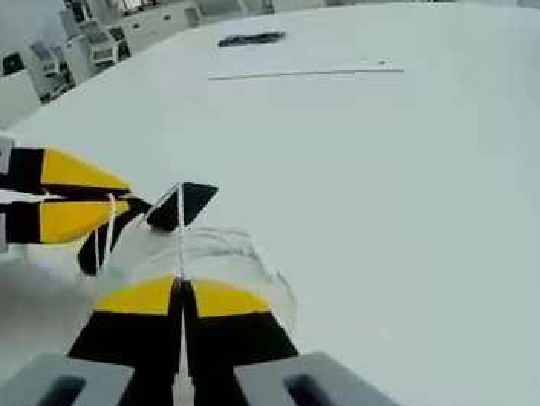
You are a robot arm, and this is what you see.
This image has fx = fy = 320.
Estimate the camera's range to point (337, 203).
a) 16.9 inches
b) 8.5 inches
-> b
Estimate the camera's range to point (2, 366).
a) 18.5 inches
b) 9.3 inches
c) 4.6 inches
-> c
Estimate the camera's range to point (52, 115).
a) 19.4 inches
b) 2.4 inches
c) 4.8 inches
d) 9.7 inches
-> a
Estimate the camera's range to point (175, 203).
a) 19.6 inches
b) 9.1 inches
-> b
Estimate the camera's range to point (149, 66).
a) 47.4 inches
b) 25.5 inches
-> b
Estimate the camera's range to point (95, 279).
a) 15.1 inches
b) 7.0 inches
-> b
